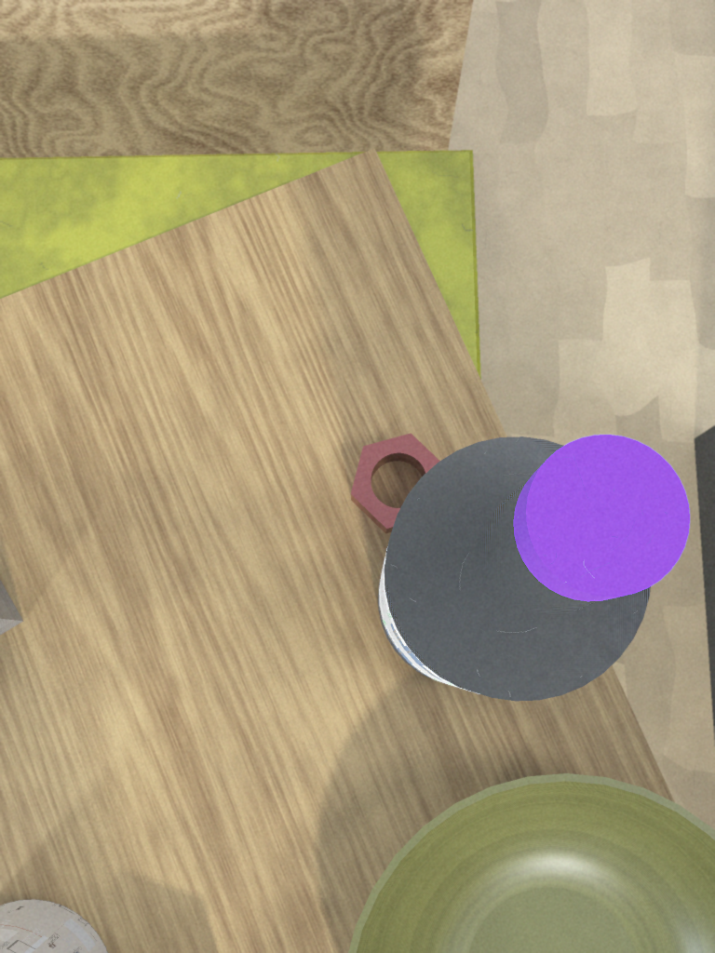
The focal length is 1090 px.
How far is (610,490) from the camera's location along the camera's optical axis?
20.1 centimetres

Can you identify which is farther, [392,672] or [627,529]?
[392,672]

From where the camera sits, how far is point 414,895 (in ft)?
1.494

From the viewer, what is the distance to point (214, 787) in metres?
0.484

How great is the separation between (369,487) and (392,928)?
185 mm

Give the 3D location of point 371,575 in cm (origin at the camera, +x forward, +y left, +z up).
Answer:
(49.9, -0.7, -4.5)

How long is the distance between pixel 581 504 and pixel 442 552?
8.5cm

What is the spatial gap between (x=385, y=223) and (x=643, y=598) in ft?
0.915

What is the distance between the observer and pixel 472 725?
48.8 cm

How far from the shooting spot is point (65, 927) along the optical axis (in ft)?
1.476

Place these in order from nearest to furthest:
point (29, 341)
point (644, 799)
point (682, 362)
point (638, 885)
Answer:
point (644, 799) → point (638, 885) → point (29, 341) → point (682, 362)

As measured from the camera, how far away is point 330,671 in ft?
1.615

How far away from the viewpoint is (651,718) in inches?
50.00

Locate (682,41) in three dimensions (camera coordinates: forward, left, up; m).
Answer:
(1.409, -0.419, 0.561)

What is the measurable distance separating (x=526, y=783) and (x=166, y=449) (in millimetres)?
219

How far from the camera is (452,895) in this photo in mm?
467

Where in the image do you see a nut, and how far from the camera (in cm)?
[373, 462], 48.7 cm

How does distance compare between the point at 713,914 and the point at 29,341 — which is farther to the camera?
the point at 29,341
